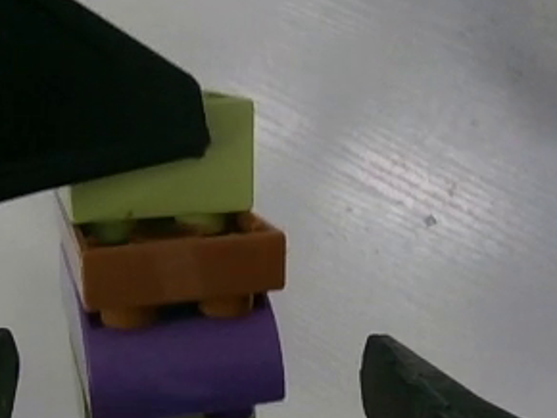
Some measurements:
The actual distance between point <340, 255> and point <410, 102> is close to 6.5 centimeters.
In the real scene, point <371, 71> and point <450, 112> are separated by 3.1 centimeters, point to point.
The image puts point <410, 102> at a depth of 26.8 centimeters.
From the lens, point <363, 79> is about 27.4 centimeters away.
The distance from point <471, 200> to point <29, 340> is 26.2 centimeters.
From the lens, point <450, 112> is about 26.1 centimeters away.
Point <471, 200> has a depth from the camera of 26.5 centimeters.
